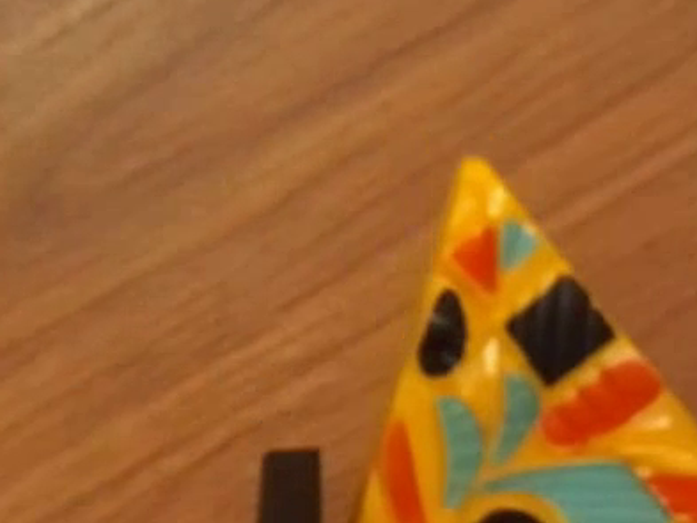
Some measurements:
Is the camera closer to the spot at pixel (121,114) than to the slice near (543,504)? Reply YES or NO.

NO

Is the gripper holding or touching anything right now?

Nothing is clearly seen being held or touched by the gripper.

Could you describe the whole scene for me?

A shiny yellow wedge-shaped object with red-orange, black and teal decorations points upward from the lower right, over a brown wood-grain surface. A small dark block shape pokes in at the bottom edge, left of the wedge. The picture is slightly blurry and the rest of the surface is bare.

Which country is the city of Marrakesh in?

Morocco

